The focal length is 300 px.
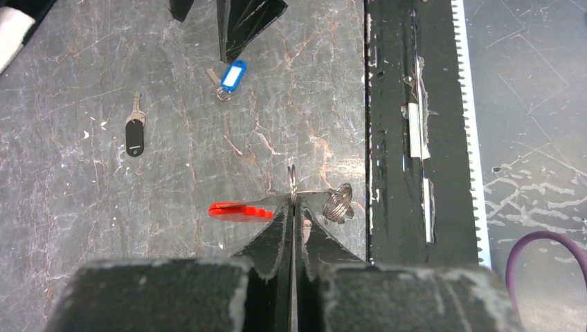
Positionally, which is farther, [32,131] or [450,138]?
[32,131]

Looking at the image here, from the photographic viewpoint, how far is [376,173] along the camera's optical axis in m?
0.35

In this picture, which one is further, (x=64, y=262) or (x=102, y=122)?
(x=102, y=122)

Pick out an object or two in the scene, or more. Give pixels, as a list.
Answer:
- coiled ring (338, 203)

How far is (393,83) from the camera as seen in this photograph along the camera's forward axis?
375 millimetres

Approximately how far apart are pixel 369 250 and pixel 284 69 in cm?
24.5

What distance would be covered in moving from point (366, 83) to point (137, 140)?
0.971 feet

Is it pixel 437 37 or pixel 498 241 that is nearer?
pixel 498 241

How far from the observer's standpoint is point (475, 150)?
0.35 m

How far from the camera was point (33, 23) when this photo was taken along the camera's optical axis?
414 mm

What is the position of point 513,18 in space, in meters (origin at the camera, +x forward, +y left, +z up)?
(0.390, -0.284, 0.196)

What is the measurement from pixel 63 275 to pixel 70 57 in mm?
287

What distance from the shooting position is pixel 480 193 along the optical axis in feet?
1.09

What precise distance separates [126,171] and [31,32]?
0.855 feet

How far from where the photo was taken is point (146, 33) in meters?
0.41

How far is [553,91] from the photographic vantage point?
36.1 cm

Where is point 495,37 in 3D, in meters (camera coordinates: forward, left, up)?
(0.384, -0.256, 0.169)

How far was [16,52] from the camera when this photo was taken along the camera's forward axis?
40.8 cm
